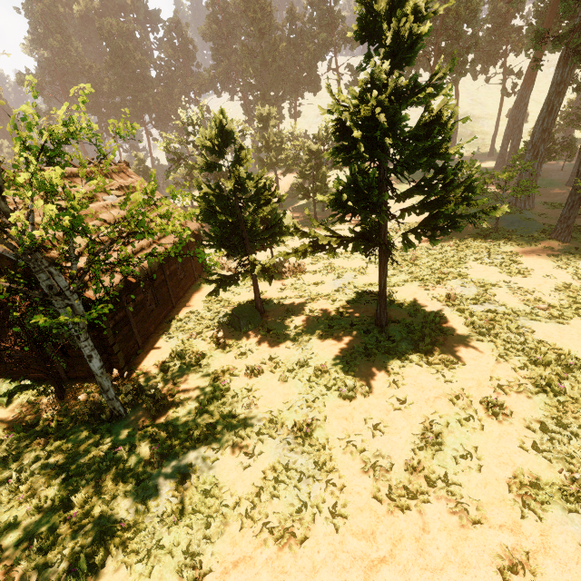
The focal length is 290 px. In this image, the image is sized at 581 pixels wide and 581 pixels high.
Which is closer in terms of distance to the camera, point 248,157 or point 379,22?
point 379,22

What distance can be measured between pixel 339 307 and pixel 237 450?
7.87m

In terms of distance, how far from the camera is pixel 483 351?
34.8 ft

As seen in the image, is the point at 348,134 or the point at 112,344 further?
the point at 112,344

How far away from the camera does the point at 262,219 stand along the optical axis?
19047mm

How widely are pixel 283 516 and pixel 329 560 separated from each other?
4.20 feet

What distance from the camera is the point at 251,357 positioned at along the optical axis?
40.1ft

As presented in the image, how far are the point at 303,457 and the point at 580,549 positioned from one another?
5.90m

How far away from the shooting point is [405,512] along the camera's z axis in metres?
6.71

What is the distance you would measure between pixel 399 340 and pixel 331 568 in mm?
7611

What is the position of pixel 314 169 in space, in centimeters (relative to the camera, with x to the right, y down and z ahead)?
(269, -1357, 3253)

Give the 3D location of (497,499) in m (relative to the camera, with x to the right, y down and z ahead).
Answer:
(4.73, 4.80, 6.66)

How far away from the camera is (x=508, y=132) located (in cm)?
3697

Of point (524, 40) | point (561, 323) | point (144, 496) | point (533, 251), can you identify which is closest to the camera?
point (144, 496)

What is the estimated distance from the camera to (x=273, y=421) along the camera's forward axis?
366 inches

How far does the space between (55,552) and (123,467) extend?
205 centimetres

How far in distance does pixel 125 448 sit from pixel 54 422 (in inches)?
120

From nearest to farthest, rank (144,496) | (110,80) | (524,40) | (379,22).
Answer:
(144,496) → (379,22) → (524,40) → (110,80)

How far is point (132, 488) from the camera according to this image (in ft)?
25.8

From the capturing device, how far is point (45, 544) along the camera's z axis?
6.78 metres

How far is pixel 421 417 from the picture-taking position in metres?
8.74

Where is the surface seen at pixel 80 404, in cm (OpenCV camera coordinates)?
(-690, 374, 953)

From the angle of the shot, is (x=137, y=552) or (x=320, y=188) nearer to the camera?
(x=137, y=552)
